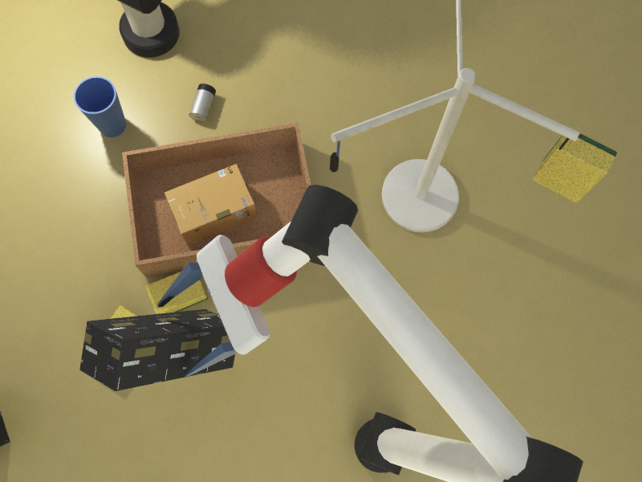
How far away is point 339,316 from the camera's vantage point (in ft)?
3.819

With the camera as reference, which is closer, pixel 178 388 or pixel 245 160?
pixel 178 388

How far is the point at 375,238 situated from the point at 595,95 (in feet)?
1.643

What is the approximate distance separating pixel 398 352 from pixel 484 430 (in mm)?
111

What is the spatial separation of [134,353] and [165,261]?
0.309 meters

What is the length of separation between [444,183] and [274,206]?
30.2 cm

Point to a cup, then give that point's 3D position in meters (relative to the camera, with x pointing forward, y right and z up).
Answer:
(96,100), at (1.226, -0.394, 0.246)

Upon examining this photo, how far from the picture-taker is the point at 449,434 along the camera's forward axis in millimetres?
1108

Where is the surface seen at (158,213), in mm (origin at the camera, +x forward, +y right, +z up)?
(1214, -282, 48)

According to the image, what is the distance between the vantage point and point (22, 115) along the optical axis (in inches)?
50.07

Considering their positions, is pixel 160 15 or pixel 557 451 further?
pixel 160 15

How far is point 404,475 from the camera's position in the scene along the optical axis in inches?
42.85

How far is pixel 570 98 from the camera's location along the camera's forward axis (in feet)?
4.246

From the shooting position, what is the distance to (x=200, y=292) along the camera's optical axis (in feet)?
3.767

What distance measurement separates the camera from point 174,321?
0.921 metres

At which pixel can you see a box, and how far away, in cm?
(211,204), 115.0 cm

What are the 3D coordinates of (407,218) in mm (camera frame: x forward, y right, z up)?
(1203, 149, 38)

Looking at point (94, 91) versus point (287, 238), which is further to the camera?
point (94, 91)

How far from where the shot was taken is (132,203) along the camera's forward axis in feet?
3.746
